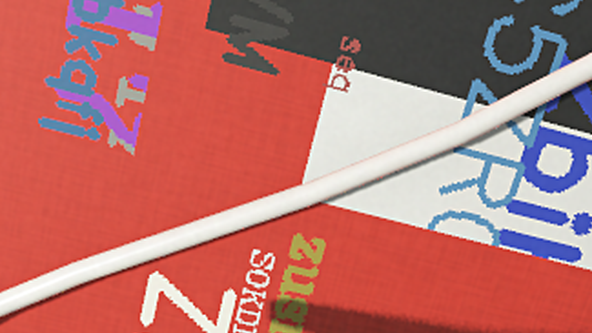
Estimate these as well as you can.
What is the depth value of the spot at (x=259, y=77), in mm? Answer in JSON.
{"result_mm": 169}

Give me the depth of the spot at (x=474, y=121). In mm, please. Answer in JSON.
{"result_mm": 161}

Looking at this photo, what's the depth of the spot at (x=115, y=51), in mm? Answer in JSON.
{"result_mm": 171}

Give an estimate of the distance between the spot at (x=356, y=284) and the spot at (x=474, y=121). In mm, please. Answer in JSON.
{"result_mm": 53}

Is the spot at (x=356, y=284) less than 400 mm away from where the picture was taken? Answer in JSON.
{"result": true}

